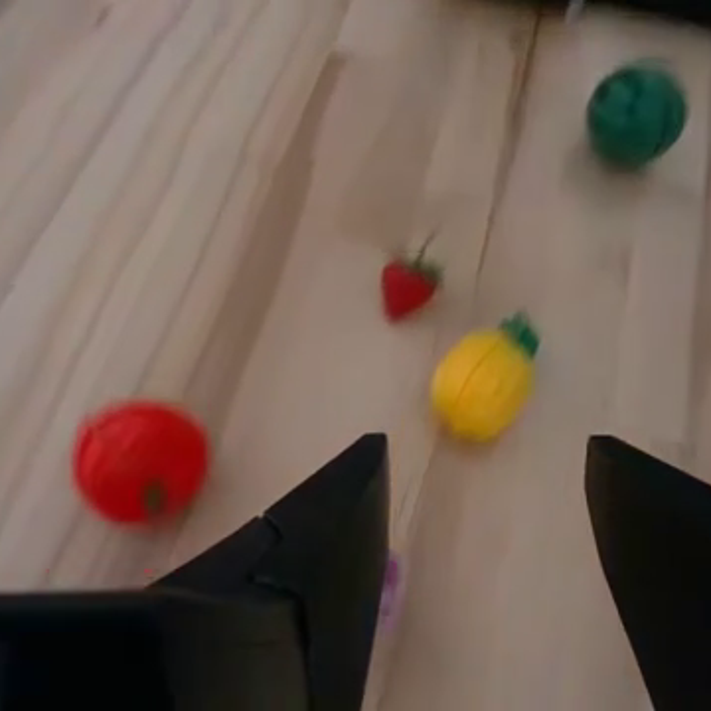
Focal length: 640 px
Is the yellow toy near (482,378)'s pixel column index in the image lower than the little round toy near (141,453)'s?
no
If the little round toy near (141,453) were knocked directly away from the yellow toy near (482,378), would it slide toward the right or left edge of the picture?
left
